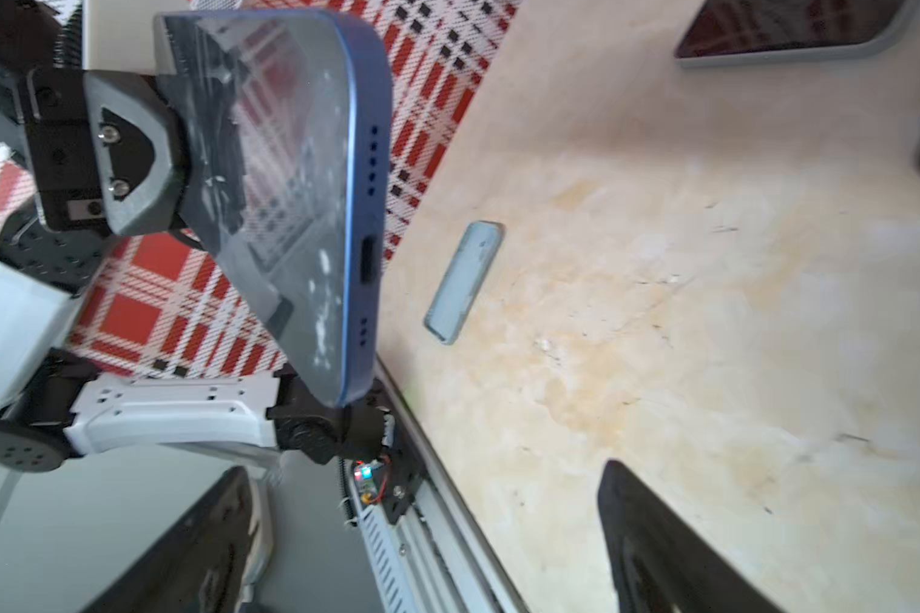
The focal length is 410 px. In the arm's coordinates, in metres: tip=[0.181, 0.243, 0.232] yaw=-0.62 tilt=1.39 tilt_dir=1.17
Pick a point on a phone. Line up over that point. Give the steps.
Phone: pixel (834, 5)
Spot straight below the gripper: (788, 604)
Gap right in the picture ≈ 0.202 m
Gap up in the picture ≈ 0.271 m
Picture right, in the arm's axes = (cos(yaw), sin(yaw)) = (cos(-0.62), sin(-0.62)) = (0.814, -0.581)
Picture up, in the arm's axes = (-sin(yaw), cos(yaw)) = (0.581, 0.814)
Move = gap right × picture right + gap up × picture up = 0.202 × (0.814, -0.581) + 0.271 × (0.581, 0.814) = (0.322, 0.103) m
Target = tip + move = (0.181, 0.243) + (0.322, 0.103) = (0.503, 0.346) m
Length of the move = √(0.322² + 0.103²) = 0.338 m
Lined up already (within 0.02 m)? 0.338 ≥ 0.02, so no
